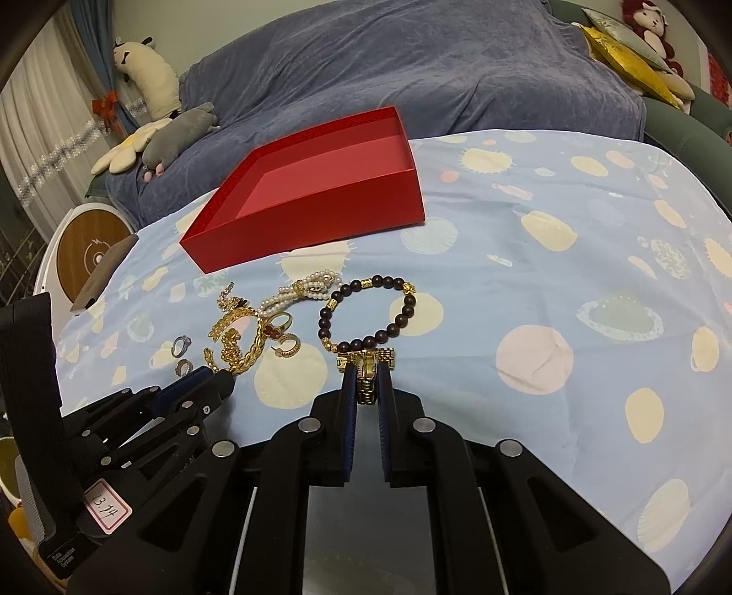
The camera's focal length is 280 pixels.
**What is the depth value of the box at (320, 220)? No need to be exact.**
roughly 22 centimetres

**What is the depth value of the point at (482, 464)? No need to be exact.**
roughly 6 centimetres

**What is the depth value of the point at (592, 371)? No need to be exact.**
roughly 12 centimetres

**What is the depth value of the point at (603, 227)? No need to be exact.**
roughly 17 centimetres

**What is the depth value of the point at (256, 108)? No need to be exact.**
roughly 98 centimetres

